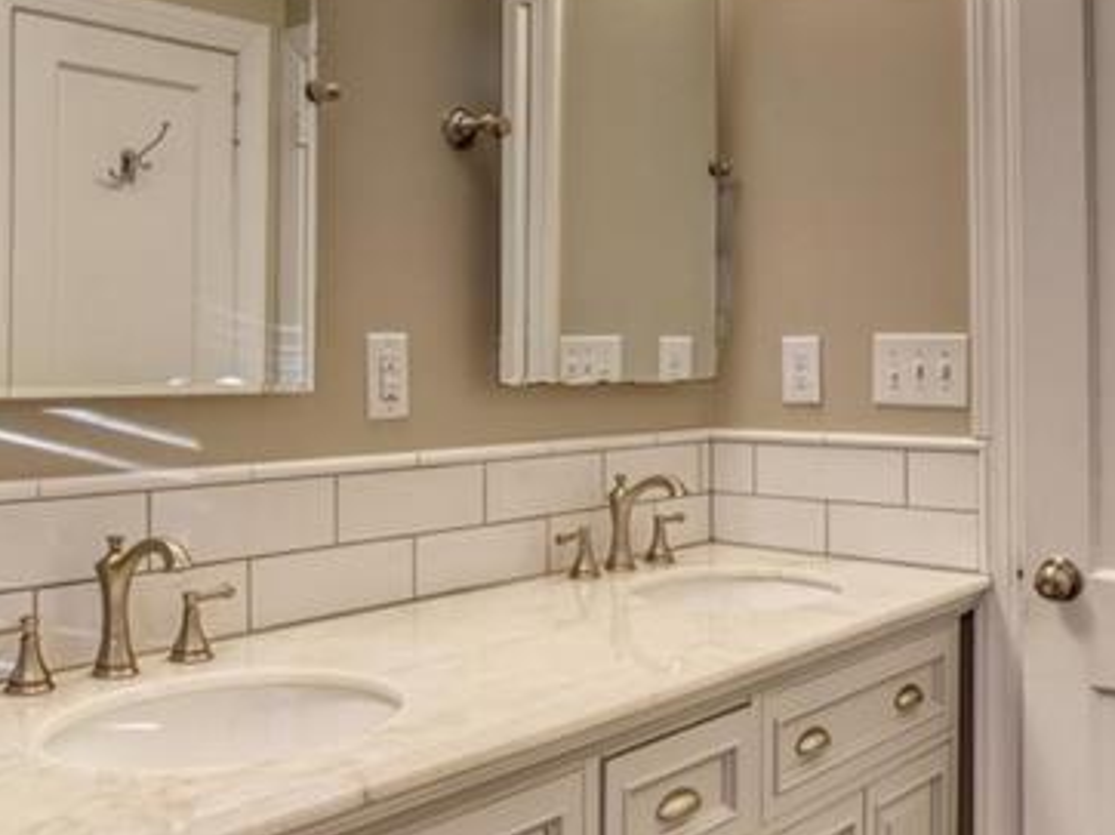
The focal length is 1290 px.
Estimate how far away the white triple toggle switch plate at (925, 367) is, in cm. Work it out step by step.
Edge pixels: (871, 372), (968, 372)
Physical size ≈ 16.6 cm
Size in the image = 968 - 871 = 97 px
Distance = focal length · physical size / size in the image = 1290 · 16.6 / 97 = 220.8 cm
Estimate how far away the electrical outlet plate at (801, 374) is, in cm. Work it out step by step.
Edge pixels: (800, 333), (801, 407)
Physical size ≈ 13.5 cm
Size in the image = √((801 - 800)² + (407 - 333)²) = 74 px
Distance = focal length · physical size / size in the image = 1290 · 13.5 / 74 = 235.3 cm
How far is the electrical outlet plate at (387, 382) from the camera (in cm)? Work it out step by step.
Edge pixels: (387, 331), (387, 421)
Physical size ≈ 13.3 cm
Size in the image = 421 - 331 = 90 px
Distance = focal length · physical size / size in the image = 1290 · 13.3 / 90 = 190.6 cm
